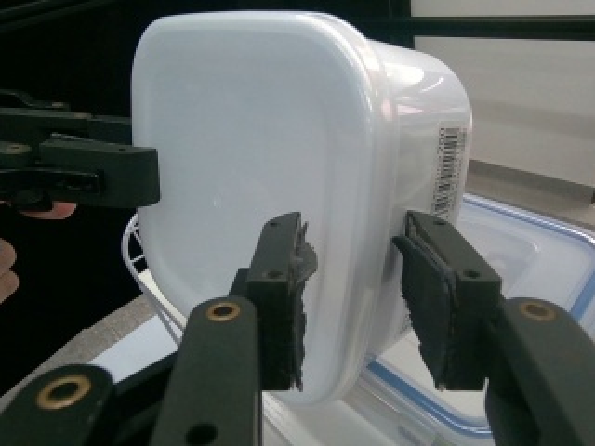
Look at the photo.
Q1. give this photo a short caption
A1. grippers handling a plastic container

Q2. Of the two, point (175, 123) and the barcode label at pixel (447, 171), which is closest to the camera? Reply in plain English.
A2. Checking point (175, 123) against the barcode label at pixel (447, 171), the one with less depth is the barcode label at pixel (447, 171).

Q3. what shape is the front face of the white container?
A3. a rounded rectangle

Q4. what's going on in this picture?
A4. black gripper fingers are around the edge of a whitish plastic container, with another gripper on the left and more clear plastic behind it.

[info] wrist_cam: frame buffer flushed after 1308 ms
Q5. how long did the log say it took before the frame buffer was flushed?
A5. the log says it was flushed after 1308 ms.

